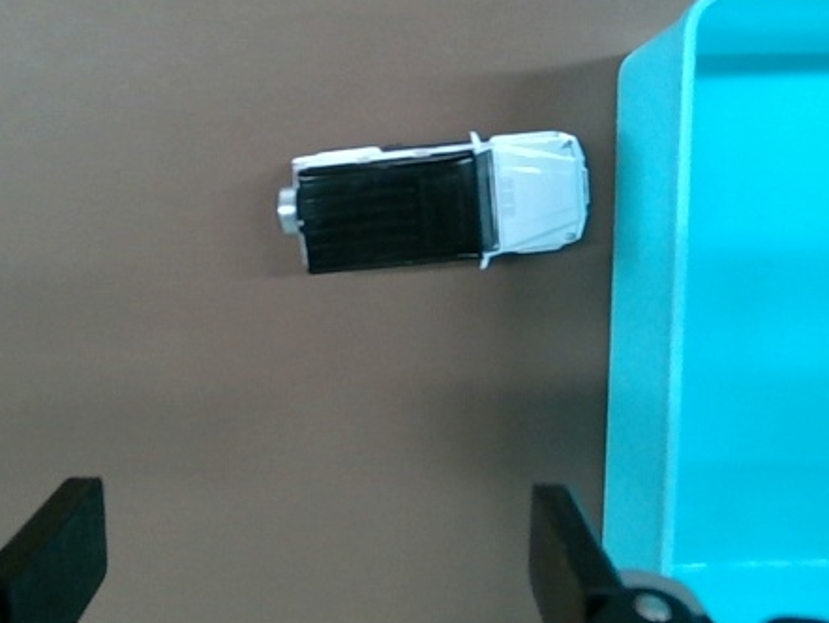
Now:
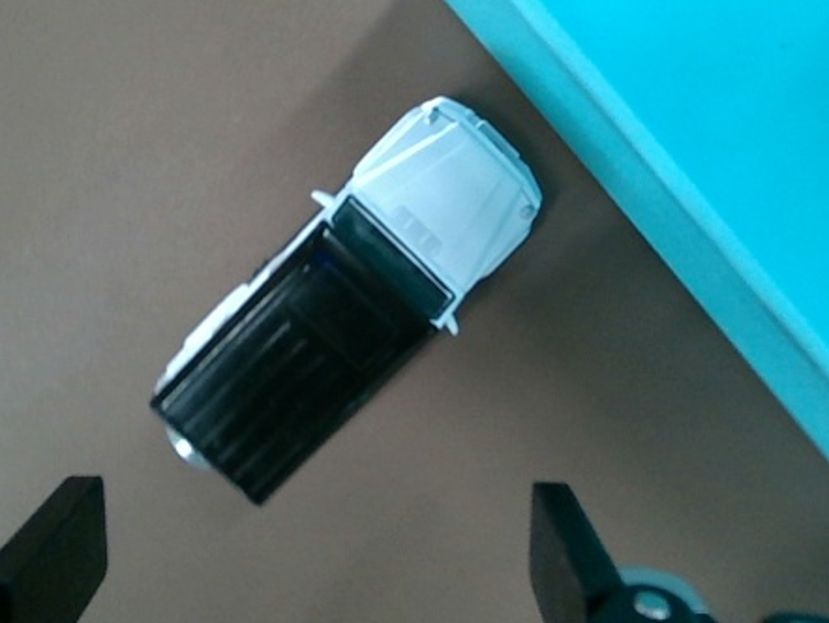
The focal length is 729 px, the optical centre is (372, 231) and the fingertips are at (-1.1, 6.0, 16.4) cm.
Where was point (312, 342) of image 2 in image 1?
[416, 210]
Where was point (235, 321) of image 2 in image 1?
[383, 166]
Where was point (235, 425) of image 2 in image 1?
[335, 220]
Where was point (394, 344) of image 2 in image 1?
[455, 246]
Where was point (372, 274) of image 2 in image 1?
[472, 201]
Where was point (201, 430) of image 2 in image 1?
[315, 209]
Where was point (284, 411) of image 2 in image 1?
[367, 234]
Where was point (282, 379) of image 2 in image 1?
[382, 217]
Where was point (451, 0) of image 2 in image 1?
[624, 87]
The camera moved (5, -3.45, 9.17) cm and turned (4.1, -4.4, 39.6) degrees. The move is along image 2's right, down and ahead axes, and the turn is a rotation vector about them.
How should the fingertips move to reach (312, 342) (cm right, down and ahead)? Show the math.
Match in image 1: (416, 210)
Lens distortion: small
Corrected for the turn = (416, 210) rotated by (-4.1, 4.4, -39.6) degrees = (462, 216)
Parallax in x = 462 - 312 = 150 px
Pixels from centre = 462 - 372 = 90 px
Depth = (focal length * move right - pixels from centre * move ahead) / parallax = (729 * 5 - 90 * 9.17) / 150 = (3645 - 825.3) / 150 = 2819.7 / 150 = 18.8 cm
Right of the camera = (x - centre x) * depth / focal length = (312 - 372) * 18.8 / 729 = -1.5 cm
Down from the camera = (y - centre y) * depth / focal length = (342 - 231) * 18.8 / 729 = 2.9 cm
Offset = (right, down, depth) - fingertips = (-1.5, 2.9, 18.8) - (-1.1, 6.0, 16.4) = (-0.4, -3.1, 2.4) cm
Between the fingers? no
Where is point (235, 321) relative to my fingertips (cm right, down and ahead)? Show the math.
Match in image 1: (383, 166)
Lens distortion: small
Corrected for the turn = (383, 166) rotated by (-4.1, 4.4, -39.6) degrees = (408, 204)
Parallax in x = 408 - 235 = 173 px
Pixels from centre = 408 - 372 = 36 px
Depth = (focal length * move right - pixels from centre * move ahead) / parallax = (729 * 5 - 36 * 9.17) / 173 = (3645 - 330.12) / 173 = 3314.88 / 173 = 19.2 cm
Right of the camera = (x - centre x) * depth / focal length = (235 - 372) * 19.2 / 729 = -3.6 cm
Down from the camera = (y - centre y) * depth / focal length = (321 - 231) * 19.2 / 729 = 2.4 cm
Offset = (right, down, depth) - fingertips = (-3.6, 2.4, 19.2) - (-1.1, 6.0, 16.4) = (-2.5, -3.6, 2.8) cm
Between the fingers? no
